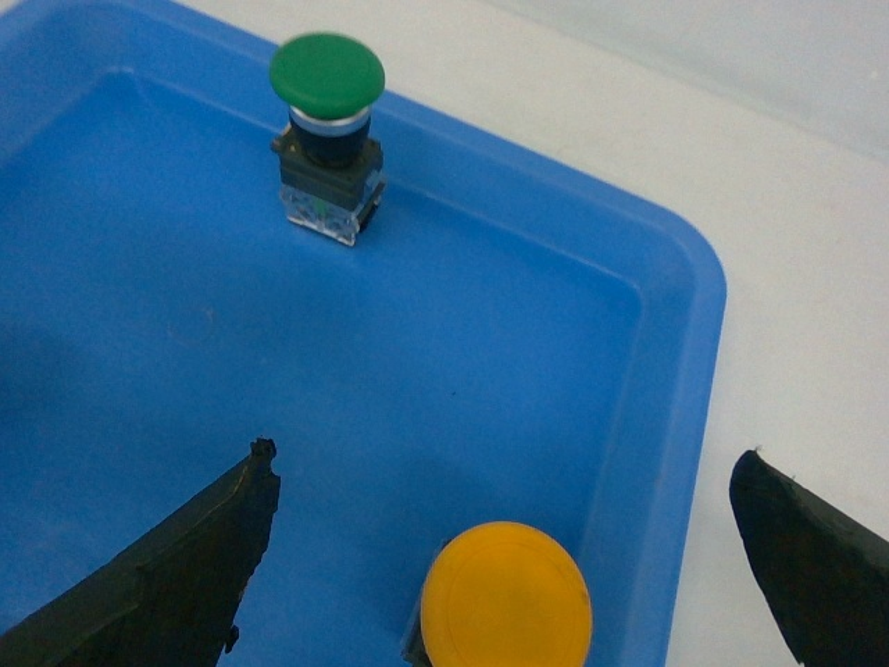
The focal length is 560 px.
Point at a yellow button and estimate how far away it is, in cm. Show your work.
Location: (506, 594)
Edge pixels: (421, 594), (589, 594)
Size in the image = 589 - 421 = 168 px
Real size ≈ 3.7 cm
Distance from the camera = focal length × real size / size in the image = 560 × 3.7 / 168 = 12.3 cm
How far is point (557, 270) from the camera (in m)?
0.257
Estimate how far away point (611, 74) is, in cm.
33.8
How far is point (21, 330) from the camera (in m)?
0.204
